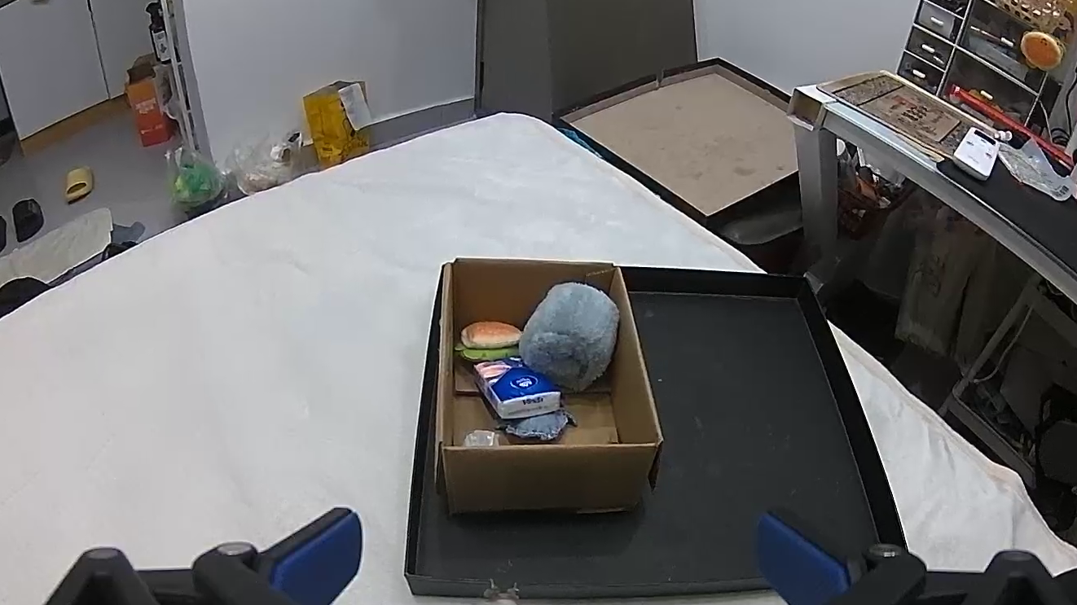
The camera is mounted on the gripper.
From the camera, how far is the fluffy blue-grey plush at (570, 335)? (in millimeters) 495 millimeters
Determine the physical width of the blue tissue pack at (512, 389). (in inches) 2.3 inches
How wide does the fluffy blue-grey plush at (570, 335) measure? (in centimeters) 7.6 centimeters
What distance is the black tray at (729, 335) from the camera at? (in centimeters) 64.0 centimeters
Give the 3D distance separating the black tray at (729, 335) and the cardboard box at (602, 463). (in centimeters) 28.3 centimeters
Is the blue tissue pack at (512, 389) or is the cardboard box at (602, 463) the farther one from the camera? The blue tissue pack
